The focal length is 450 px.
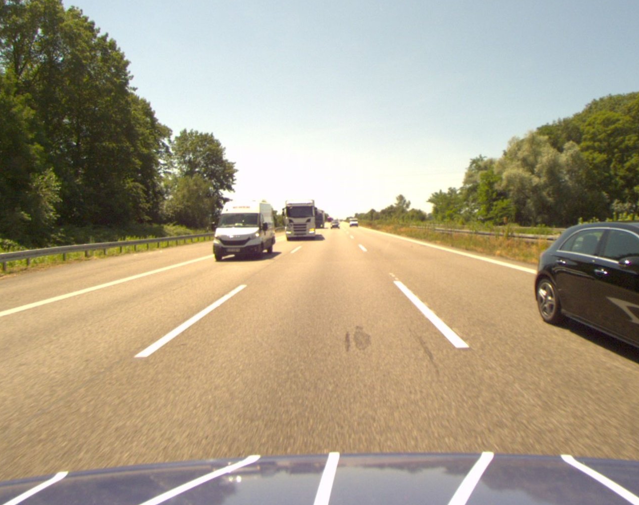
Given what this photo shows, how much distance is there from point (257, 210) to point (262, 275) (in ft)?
21.7

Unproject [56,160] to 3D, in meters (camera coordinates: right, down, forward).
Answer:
(-25.23, -8.93, 44.01)

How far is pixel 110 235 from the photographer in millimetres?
47580

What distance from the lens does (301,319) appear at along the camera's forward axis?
778 cm

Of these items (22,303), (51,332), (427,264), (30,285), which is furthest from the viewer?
(427,264)

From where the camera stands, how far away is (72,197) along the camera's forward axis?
45.3m

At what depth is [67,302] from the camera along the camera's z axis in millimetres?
10415

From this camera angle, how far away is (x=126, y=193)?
57392mm

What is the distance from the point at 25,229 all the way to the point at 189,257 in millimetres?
20305

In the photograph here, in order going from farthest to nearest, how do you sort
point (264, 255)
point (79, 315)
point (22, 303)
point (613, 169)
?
point (613, 169)
point (264, 255)
point (22, 303)
point (79, 315)

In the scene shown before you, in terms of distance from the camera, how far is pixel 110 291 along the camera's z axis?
473 inches

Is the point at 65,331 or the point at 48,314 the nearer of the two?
the point at 65,331

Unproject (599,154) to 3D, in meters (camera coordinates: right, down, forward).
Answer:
(47.26, -16.63, 73.91)

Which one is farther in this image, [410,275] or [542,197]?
[542,197]

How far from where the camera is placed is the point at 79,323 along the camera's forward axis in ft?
26.6

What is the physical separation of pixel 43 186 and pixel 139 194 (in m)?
33.1

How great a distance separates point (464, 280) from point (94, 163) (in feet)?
185

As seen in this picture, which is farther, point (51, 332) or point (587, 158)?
point (587, 158)

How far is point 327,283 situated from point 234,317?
14.4ft

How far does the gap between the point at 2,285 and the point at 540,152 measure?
80152 millimetres

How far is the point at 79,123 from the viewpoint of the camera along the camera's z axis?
58133 millimetres

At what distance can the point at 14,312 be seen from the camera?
30.9ft

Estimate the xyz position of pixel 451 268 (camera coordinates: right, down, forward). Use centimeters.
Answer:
(436, 50, 1479)
